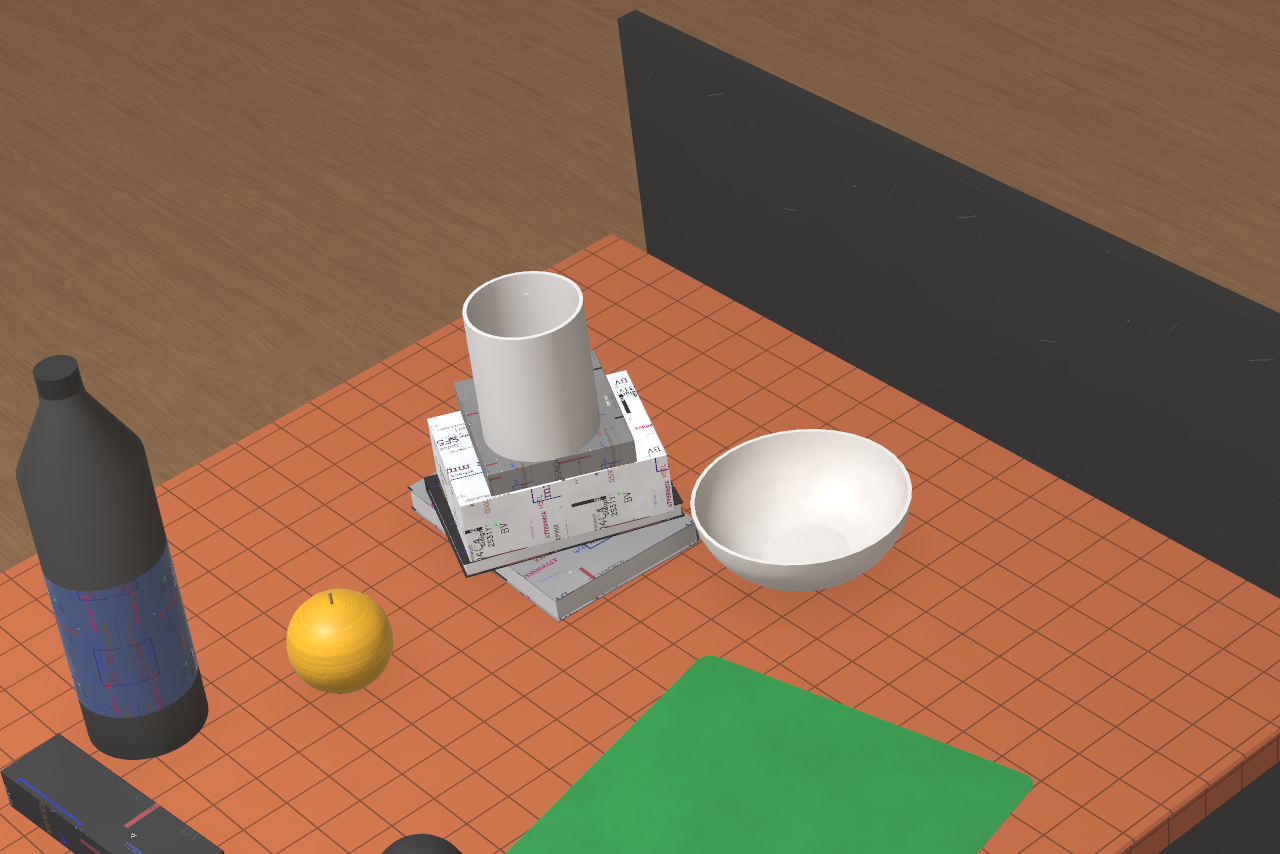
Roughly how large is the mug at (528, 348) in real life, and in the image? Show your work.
True span ≈ 13.9 cm
Endpoints: (517, 272), (544, 460)
Span in the image = sqrt((544 - 517)^2 + (460 - 272)^2) = 190 px
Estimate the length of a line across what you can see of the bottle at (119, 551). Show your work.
True span ≈ 8.6 cm
Endpoints: (43, 573), (166, 539)
Span in the image = sqrt((166 - 43)^2 + (573 - 539)^2) = 128 px
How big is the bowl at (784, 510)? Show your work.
True span ≈ 16.0 cm
Endpoints: (691, 510), (909, 510)
Span in the image = 909 - 691 = 218 px
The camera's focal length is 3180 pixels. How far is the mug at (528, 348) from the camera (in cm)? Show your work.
Distance = focal length * true span / span in the image = 3180 * 13.9 / 190 = 232.6 cm
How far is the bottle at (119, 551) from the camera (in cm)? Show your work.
Distance = focal length * true span / span in the image = 3180 * 8.6 / 128 = 213.7 cm
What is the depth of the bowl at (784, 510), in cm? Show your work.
Distance = focal length * true span / span in the image = 3180 * 16.0 / 218 = 233.4 cm
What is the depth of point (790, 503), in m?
2.40
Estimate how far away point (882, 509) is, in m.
2.36
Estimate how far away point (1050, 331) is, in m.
2.40
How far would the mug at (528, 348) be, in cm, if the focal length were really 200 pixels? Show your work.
Distance = focal length * true span / span in the image = 200 * 13.9 / 190 = 14.6 cm
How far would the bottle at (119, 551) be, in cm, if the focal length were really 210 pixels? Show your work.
Distance = focal length * true span / span in the image = 210 * 8.6 / 128 = 14.1 cm
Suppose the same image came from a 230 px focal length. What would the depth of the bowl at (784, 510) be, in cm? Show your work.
Distance = focal length * true span / span in the image = 230 * 16.0 / 218 = 16.9 cm
